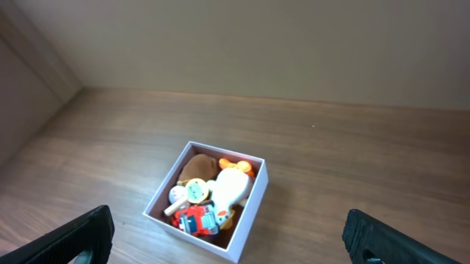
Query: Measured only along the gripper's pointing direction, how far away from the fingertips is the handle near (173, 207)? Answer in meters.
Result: 0.304 meters
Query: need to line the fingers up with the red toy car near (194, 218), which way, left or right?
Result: left
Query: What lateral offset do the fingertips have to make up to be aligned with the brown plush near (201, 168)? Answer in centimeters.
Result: left by 7.1 centimeters
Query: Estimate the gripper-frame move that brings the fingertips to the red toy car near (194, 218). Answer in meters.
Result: left by 0.073 meters, down by 0.264 meters, forward by 0.265 meters
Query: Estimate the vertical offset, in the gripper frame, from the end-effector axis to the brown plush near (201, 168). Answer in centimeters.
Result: down by 22.1 centimeters
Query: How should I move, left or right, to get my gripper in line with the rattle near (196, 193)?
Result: left
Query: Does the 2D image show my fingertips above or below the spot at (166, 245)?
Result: above
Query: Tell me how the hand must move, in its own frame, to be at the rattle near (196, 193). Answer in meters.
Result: left by 0.077 meters, down by 0.251 meters, forward by 0.321 meters
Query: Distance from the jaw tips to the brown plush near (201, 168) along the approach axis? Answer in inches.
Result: 14.6 inches
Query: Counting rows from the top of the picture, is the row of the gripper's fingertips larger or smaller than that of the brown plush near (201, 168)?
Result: larger
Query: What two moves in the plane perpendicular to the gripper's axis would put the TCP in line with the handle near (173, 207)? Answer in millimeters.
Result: left by 123 millimeters, down by 273 millimeters
